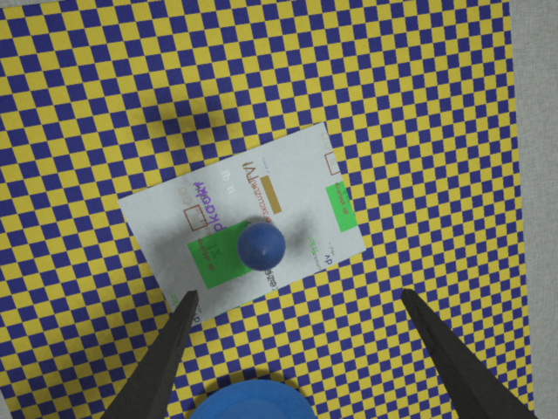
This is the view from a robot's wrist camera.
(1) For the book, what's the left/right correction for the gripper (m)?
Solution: left 0.047
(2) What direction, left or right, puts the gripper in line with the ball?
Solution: left
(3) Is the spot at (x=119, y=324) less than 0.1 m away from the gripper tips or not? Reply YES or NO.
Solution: NO
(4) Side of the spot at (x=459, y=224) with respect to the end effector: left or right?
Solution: right
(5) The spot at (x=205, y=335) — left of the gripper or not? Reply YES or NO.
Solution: YES
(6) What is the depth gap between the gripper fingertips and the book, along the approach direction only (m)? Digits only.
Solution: 0.130
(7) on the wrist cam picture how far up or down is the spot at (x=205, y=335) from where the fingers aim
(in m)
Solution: down 0.145
